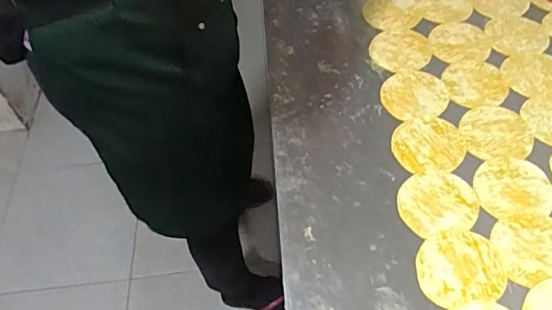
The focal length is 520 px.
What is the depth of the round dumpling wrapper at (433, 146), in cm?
60.6
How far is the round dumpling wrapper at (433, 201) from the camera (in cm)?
55.7
